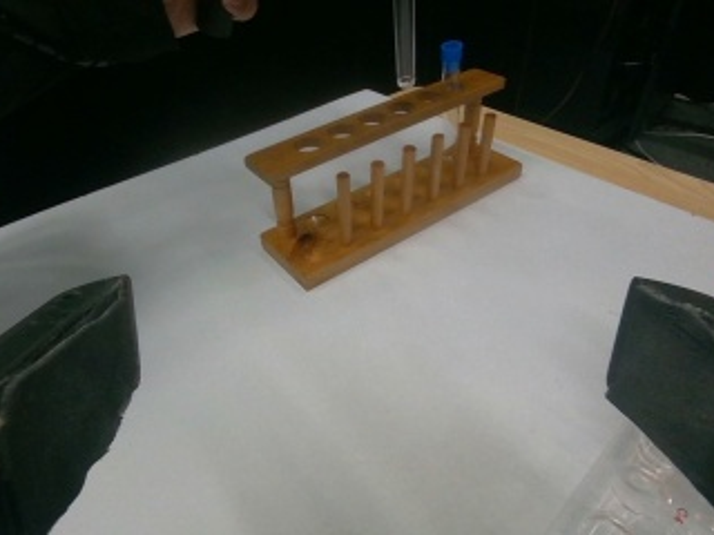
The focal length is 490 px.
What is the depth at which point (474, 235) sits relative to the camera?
39.9 centimetres

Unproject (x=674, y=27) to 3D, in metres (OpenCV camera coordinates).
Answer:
(0.838, -0.636, 1.337)

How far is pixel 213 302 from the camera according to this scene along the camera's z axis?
35.0cm

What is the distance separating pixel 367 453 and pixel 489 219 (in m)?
0.233

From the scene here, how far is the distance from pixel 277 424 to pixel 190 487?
2.17 inches

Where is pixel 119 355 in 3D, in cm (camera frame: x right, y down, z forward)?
(-4.0, 1.5, 7.8)

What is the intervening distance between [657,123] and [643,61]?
0.290 meters

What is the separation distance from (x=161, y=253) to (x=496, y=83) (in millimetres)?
320

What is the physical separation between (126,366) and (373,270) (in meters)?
0.295

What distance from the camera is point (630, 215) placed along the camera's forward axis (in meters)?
0.411

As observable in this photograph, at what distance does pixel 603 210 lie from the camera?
1.371 feet

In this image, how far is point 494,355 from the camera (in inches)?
12.08

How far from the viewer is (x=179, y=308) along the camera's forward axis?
0.345m

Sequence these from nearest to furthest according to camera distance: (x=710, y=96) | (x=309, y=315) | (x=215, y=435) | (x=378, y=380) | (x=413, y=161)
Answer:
(x=215, y=435)
(x=378, y=380)
(x=309, y=315)
(x=413, y=161)
(x=710, y=96)

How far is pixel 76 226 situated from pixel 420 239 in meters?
0.310

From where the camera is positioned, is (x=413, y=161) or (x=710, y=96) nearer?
(x=413, y=161)

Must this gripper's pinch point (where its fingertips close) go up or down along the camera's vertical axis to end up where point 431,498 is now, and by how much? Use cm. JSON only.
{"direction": "down", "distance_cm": 10.7}

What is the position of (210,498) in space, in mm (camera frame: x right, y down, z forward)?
(-74, 117, 241)

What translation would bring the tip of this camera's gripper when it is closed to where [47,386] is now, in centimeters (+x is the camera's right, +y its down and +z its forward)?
(-4.1, 0.9, -5.3)

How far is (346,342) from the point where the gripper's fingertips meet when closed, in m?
0.209

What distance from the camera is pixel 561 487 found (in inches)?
9.63

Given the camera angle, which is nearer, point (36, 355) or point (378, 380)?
point (36, 355)

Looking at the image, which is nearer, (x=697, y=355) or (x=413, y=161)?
(x=697, y=355)

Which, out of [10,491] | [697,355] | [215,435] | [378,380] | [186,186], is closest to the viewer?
[10,491]

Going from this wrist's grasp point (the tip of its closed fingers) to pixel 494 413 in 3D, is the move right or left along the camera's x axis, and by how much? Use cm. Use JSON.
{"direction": "right", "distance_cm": 7.5}

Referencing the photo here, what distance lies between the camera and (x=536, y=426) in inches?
10.61

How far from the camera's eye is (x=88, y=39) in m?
0.263
